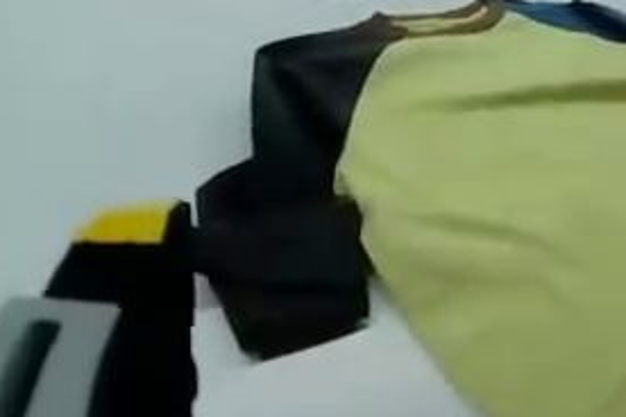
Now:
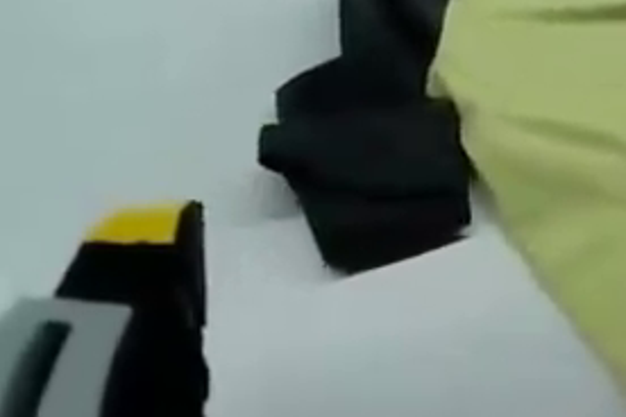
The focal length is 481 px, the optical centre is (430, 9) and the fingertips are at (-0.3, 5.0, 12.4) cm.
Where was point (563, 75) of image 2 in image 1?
[466, 167]
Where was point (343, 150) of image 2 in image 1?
[251, 251]
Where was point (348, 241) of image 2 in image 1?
[259, 331]
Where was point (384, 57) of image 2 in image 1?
[293, 157]
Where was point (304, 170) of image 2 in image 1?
[217, 269]
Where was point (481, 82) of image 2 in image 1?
[385, 179]
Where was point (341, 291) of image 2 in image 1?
[256, 375]
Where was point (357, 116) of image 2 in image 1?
[264, 217]
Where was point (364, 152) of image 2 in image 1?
[271, 251]
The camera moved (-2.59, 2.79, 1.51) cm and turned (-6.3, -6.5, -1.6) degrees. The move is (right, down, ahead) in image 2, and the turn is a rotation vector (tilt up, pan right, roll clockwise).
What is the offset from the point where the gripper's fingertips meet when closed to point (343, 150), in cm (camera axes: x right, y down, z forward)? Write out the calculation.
Match in image 1: (251, 251)
Lens distortion: too large to triangulate
Estimated depth ≈ 20.9 cm
Right of the camera ≈ -3.9 cm
Down from the camera ≈ 6.4 cm
From the fingertips = (right, down, depth) - fingertips = (-3.9, 6.4, 20.9) - (-0.3, 5.0, 12.4) = (-3.6, 1.4, 8.5) cm
Between the fingers? no
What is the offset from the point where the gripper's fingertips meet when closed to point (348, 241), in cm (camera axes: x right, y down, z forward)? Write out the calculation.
Match in image 1: (259, 331)
Lens distortion: too large to triangulate
Estimated depth ≈ 17.5 cm
Right of the camera ≈ -3.3 cm
Down from the camera ≈ 9.3 cm
From the fingertips = (right, down, depth) - fingertips = (-3.3, 9.3, 17.5) - (-0.3, 5.0, 12.4) = (-3.0, 4.3, 5.1) cm
Between the fingers? no
